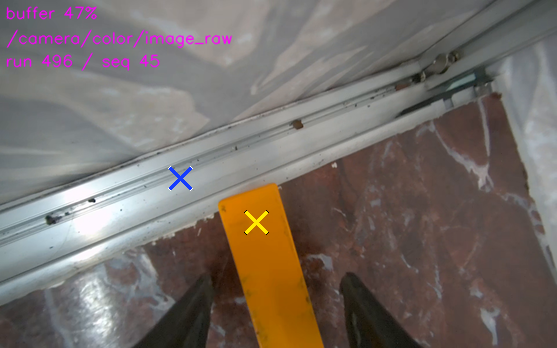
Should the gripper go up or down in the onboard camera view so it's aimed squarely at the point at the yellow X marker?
Up.
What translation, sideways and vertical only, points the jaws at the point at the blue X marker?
Left 0.069 m, up 0.022 m.
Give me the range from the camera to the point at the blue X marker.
Roughly 0.139 m.
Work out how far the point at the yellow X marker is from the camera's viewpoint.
Roughly 0.090 m.
